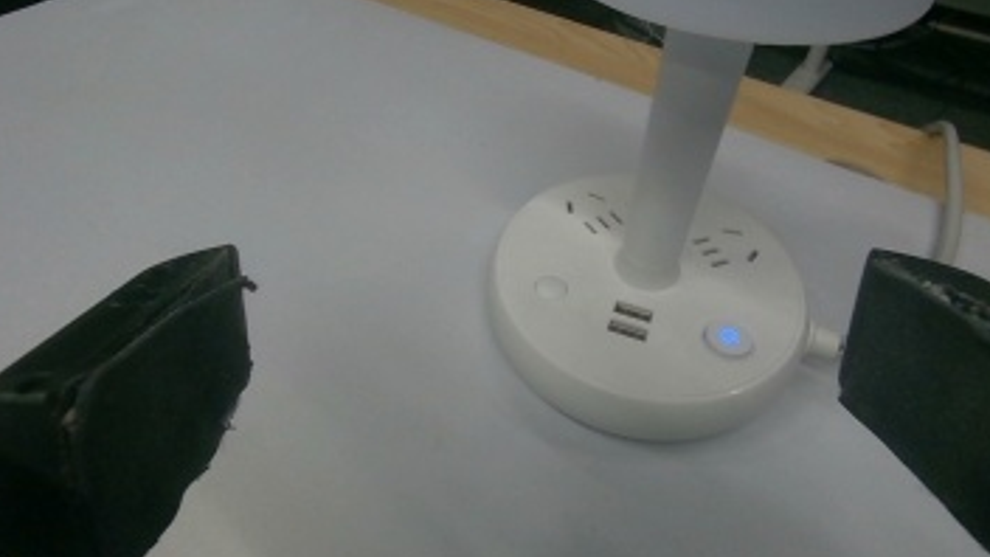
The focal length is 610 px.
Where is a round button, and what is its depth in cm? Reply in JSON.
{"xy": [727, 338], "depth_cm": 20.5}
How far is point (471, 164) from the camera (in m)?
0.322
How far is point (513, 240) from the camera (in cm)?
24.1
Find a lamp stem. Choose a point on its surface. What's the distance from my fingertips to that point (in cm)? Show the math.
Where the fingertips would meet: at (528, 271), depth ≈ 11.2 cm
Lamp stem: at (701, 68), depth ≈ 16.4 cm
Forward = object depth − fingertip depth = 16.4 − 11.2 = 5.2 cm
Right of the fingertips ≈ 5.1 cm
Down from the fingertips ≈ -5.1 cm
Distance = √(forward² + right² + down²) = √(5.2² + 5.1² + (-5.1)²) = 8.9 cm
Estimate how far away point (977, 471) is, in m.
0.068
